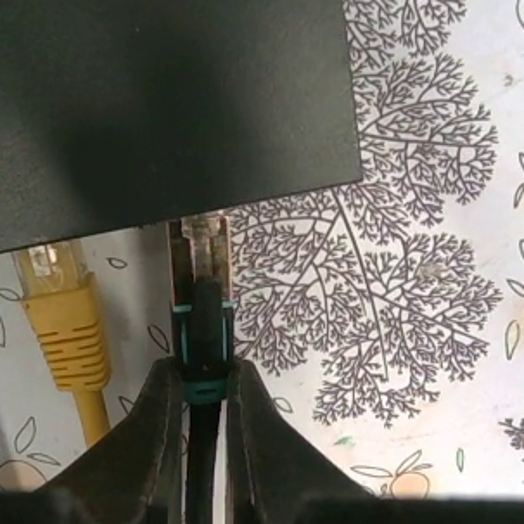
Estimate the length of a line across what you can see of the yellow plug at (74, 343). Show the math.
Real size ≈ 1.2 cm
Edge pixels: (43, 349), (105, 338)
Apparent size = √((105 - 43)² + (349 - 338)²) = 63 px
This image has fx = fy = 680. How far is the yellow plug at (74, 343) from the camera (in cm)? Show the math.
Depth = focal length × real size / apparent size = 680 × 1.2 / 63 = 13.0 cm
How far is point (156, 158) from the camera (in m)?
0.104
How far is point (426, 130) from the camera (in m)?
0.134
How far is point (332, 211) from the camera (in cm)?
14.0
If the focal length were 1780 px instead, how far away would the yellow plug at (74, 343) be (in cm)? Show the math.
Depth = focal length × real size / apparent size = 1780 × 1.2 / 63 = 33.9 cm
